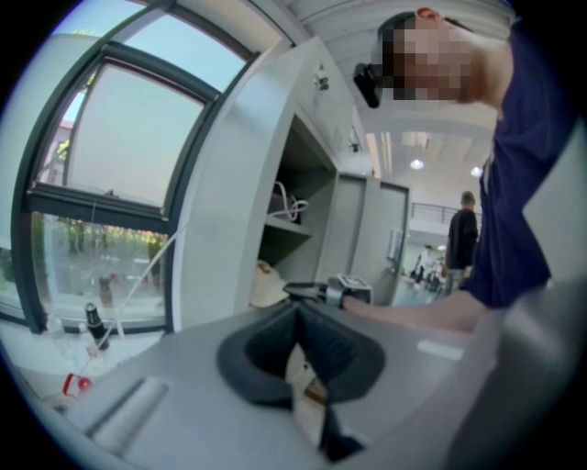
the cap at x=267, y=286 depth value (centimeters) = 32.9
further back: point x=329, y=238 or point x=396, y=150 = point x=396, y=150
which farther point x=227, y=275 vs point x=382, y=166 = point x=382, y=166
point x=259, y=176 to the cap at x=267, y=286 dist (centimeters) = 25.6
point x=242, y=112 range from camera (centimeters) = 30.7
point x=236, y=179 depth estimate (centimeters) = 23.4
